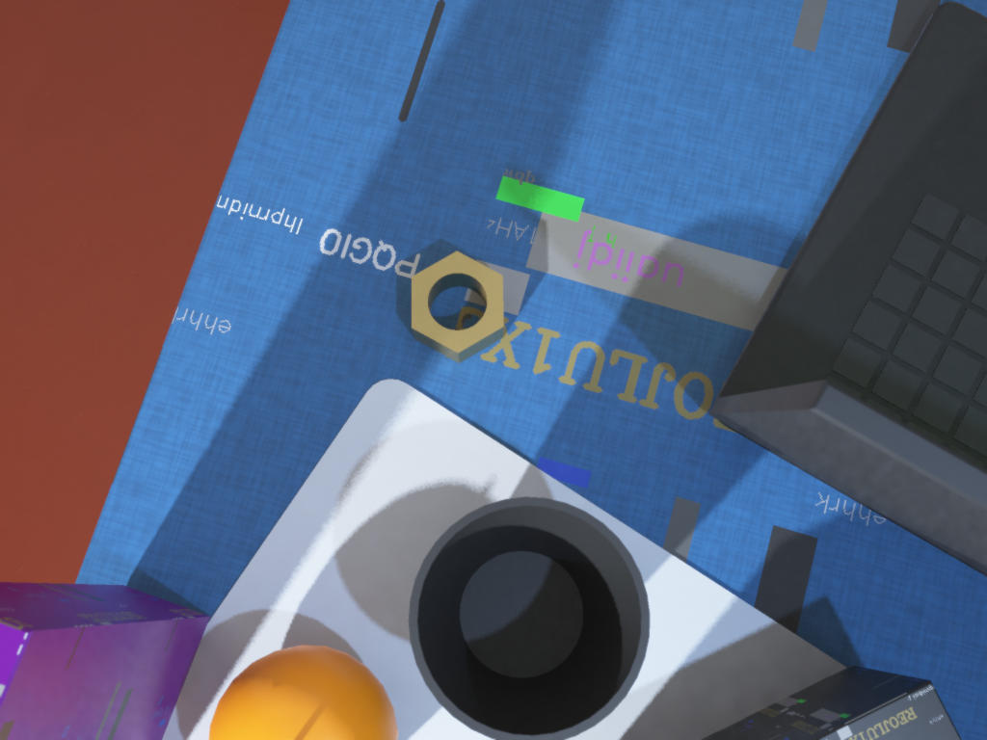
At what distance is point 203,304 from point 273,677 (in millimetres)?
170

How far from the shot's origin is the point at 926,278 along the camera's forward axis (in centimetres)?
45.7

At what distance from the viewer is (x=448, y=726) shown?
0.428 metres

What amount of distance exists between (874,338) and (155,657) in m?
0.313

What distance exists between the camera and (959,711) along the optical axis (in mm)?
432

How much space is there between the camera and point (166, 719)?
0.421 m

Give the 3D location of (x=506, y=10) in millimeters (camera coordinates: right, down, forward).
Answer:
(6, -168, 495)

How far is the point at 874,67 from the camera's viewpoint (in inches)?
19.31

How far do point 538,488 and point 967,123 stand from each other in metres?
0.251

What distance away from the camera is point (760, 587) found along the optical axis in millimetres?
441

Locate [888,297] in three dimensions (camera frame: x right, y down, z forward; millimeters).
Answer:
(169, -31, 454)

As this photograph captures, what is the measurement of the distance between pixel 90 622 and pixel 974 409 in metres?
0.351

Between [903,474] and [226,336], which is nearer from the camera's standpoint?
[903,474]

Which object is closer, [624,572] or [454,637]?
[624,572]

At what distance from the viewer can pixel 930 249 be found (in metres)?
0.459

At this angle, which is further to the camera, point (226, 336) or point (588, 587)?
point (226, 336)

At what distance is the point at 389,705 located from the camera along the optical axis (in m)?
0.395
